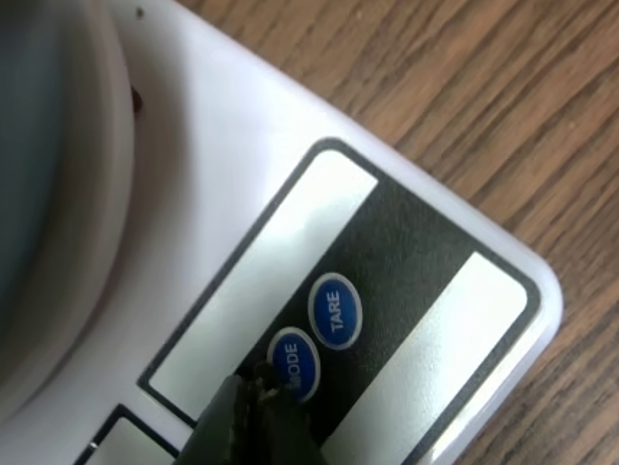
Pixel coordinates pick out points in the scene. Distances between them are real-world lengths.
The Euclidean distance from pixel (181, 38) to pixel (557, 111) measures 8.9 centimeters.
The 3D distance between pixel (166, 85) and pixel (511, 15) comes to 8.5 centimeters.
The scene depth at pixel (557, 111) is 11.6 centimeters.
